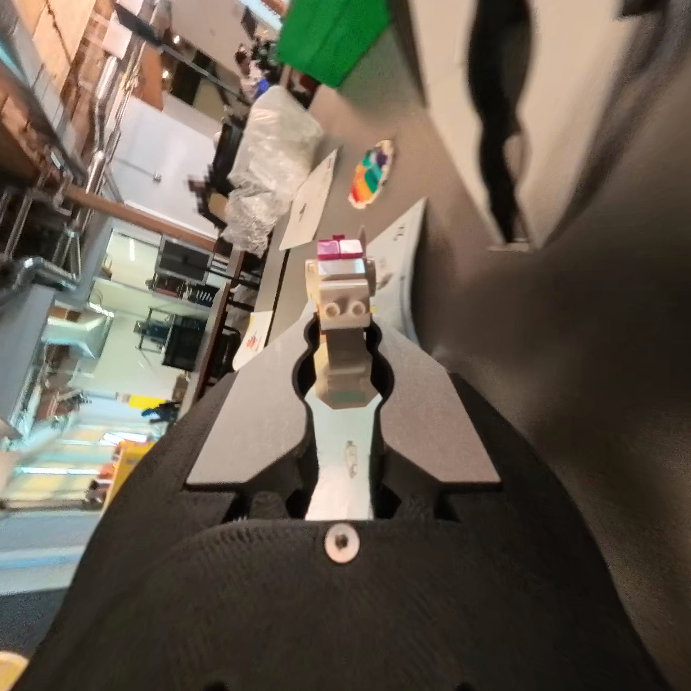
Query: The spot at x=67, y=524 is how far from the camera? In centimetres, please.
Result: 383.7cm
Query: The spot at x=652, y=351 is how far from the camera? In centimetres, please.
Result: 8.9cm
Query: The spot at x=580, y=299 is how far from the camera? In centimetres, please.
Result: 10.9cm
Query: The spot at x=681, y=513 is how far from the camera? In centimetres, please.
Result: 7.7cm
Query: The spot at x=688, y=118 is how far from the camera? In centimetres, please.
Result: 9.5cm
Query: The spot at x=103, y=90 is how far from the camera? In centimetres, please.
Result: 430.7cm
